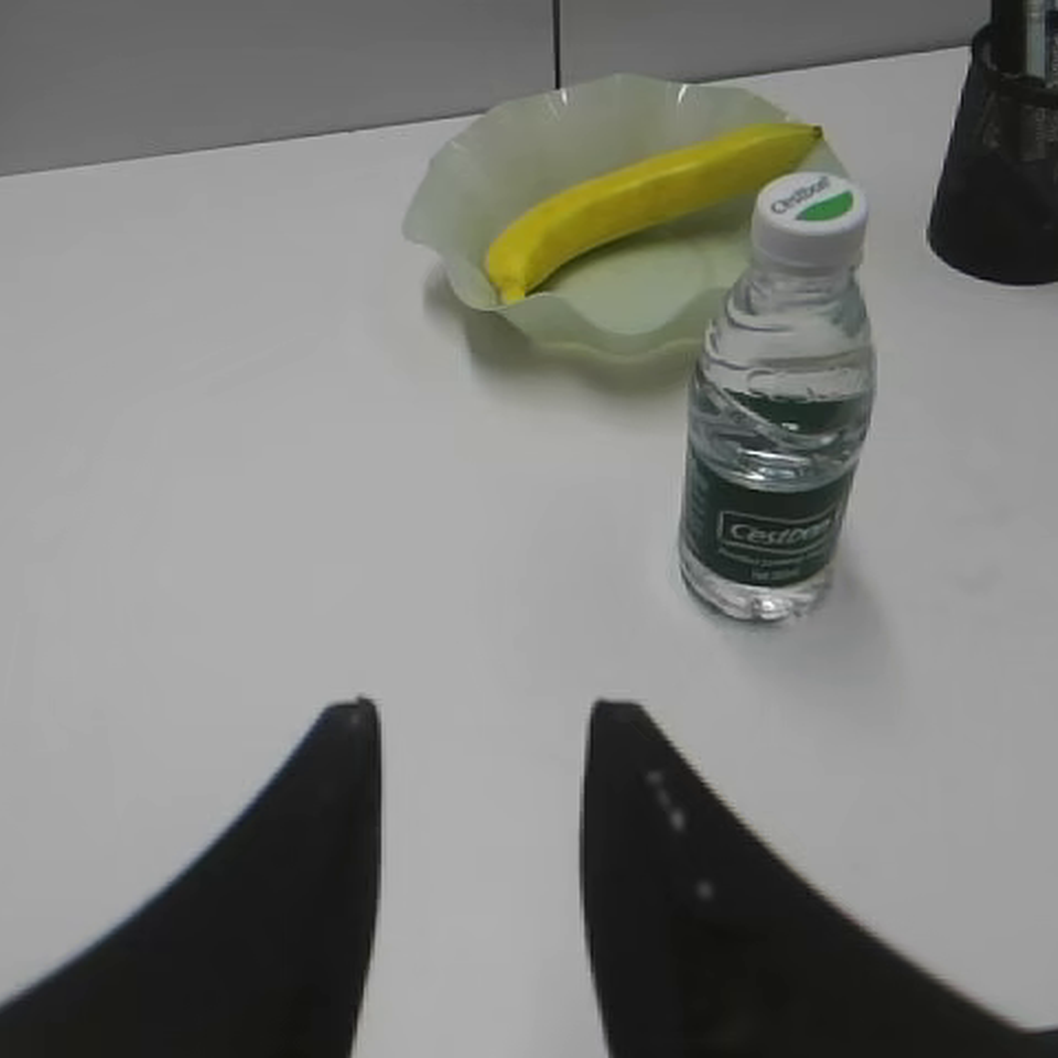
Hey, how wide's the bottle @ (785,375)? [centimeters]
It's about 5.4cm across.

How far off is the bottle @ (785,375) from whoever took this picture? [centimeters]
32.8cm from the camera.

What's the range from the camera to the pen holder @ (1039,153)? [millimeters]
Somewhere near 487mm.

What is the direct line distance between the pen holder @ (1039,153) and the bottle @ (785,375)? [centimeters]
Straight line: 25.4cm.

